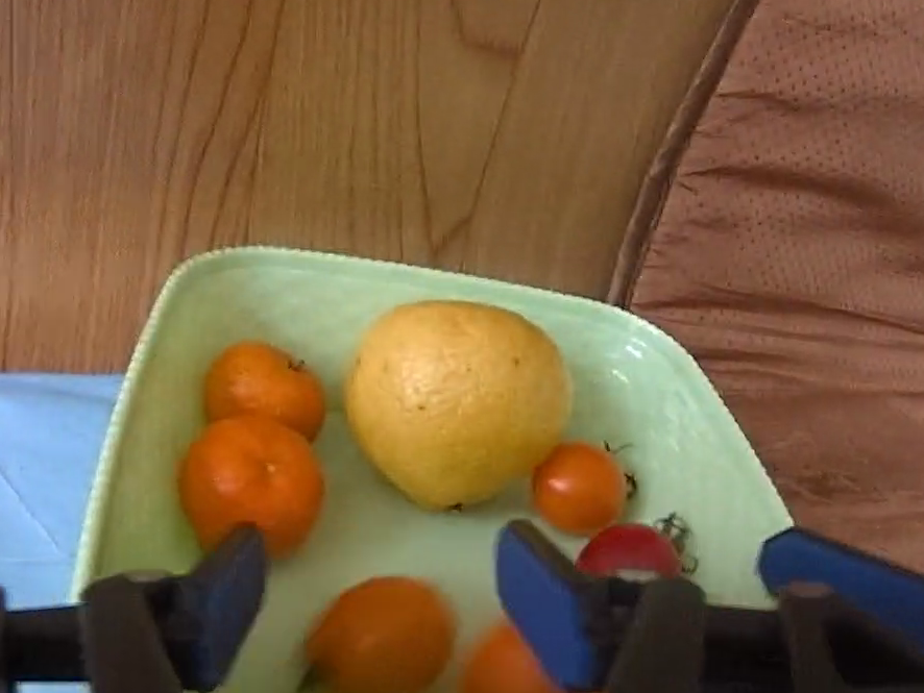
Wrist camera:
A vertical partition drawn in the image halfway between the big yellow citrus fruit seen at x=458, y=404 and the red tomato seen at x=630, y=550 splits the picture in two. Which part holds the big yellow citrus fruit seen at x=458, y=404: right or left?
left
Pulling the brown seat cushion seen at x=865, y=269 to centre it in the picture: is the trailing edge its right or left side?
right
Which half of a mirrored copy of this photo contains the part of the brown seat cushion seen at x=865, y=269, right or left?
left
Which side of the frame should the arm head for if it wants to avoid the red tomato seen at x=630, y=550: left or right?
left
